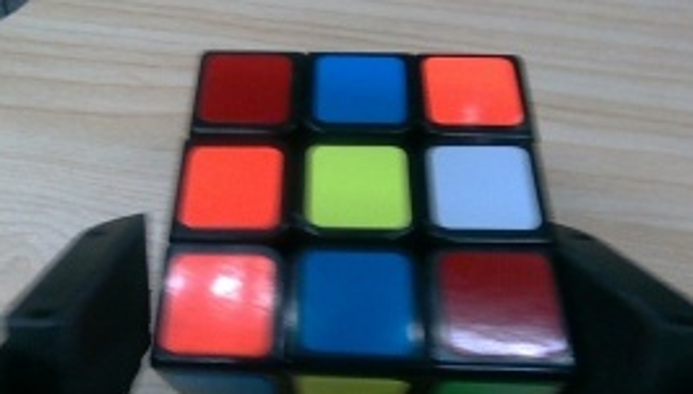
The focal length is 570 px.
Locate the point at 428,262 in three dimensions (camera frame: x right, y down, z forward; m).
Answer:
(0.011, 0.009, 0.076)

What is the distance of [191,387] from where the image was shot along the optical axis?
7.4 cm

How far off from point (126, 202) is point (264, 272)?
0.289 ft

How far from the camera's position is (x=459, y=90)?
9.2cm

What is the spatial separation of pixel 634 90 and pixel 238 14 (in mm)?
121

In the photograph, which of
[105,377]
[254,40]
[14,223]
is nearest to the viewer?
[105,377]

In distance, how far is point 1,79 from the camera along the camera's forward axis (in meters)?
0.168

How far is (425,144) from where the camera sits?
0.086 meters

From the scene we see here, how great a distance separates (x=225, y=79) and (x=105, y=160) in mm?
81

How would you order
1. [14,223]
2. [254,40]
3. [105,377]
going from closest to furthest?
1. [105,377]
2. [14,223]
3. [254,40]

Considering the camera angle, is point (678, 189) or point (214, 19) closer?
point (678, 189)

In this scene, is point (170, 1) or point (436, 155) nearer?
point (436, 155)

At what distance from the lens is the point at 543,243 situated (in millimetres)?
79

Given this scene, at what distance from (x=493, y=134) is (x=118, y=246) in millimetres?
58

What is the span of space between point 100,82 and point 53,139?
0.024 m

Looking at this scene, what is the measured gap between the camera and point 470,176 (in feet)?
0.275

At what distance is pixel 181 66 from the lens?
17.3 cm

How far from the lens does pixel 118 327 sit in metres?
0.076

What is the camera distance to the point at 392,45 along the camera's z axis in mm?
180

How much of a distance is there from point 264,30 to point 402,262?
0.418 feet

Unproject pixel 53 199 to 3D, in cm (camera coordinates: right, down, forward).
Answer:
(-8.0, 0.1, 14.6)

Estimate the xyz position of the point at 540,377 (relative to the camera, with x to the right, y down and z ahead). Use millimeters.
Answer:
(23, 22, 70)

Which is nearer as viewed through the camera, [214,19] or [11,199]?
[11,199]
